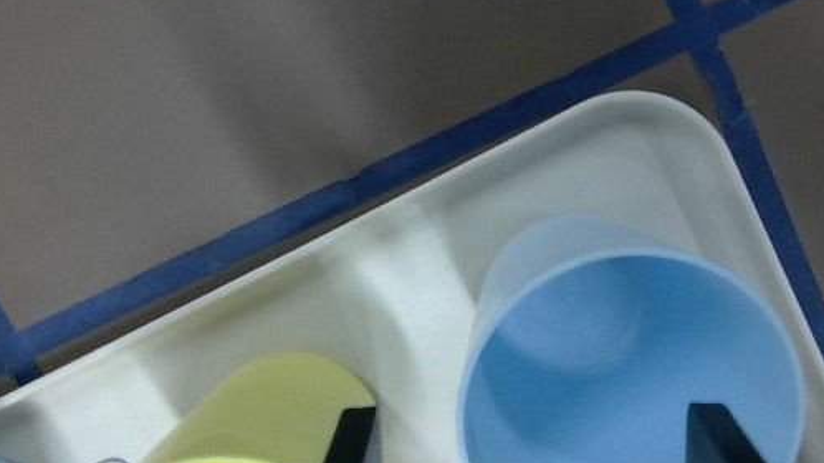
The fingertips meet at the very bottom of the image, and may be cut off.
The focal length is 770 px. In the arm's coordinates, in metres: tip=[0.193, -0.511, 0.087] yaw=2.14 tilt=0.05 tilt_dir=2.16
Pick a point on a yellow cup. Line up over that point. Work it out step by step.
Yellow cup: at (253, 442)
Spot straight below the gripper: (498, 315)
Gap right in the picture ≈ -0.062 m
Gap up in the picture ≈ -0.003 m
Picture right, in the arm's axes = (cos(yaw), sin(yaw)) = (cos(2.14), sin(2.14)) = (-0.539, 0.842)
Picture up, in the arm's axes = (-sin(yaw), cos(yaw)) = (-0.842, -0.539)
Move = gap right × picture right + gap up × picture up = -0.062 × (-0.539, 0.842) + (-0.003) × (-0.842, -0.539) = (0.036, -0.051) m
Target = tip + move = (0.193, -0.511) + (0.036, -0.051) = (0.229, -0.562) m
Length of the move = √(0.036² + (-0.051)²) = 0.062 m
Lined up already (within 0.02 m)? 0.062 ≥ 0.02, so no
